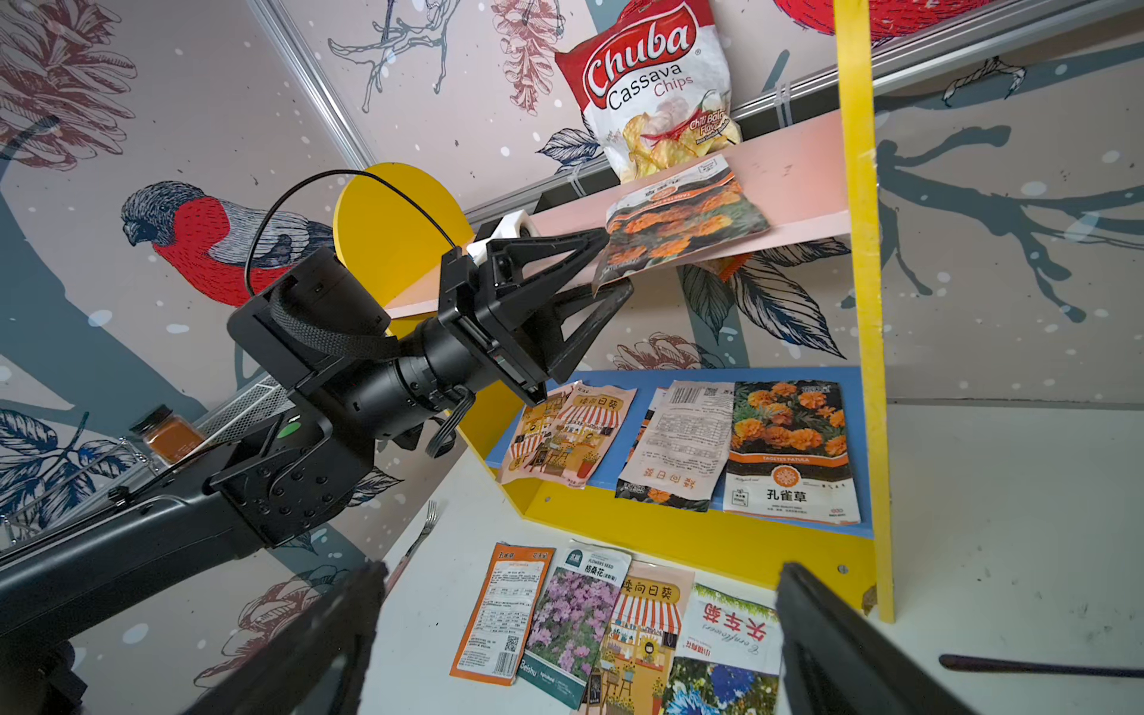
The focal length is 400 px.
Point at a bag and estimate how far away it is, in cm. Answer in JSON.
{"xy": [649, 75], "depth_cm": 43.7}
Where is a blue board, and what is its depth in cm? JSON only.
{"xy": [645, 381], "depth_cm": 60.2}
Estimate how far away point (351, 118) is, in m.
0.77
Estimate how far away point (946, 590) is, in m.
0.40
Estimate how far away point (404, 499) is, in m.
0.87
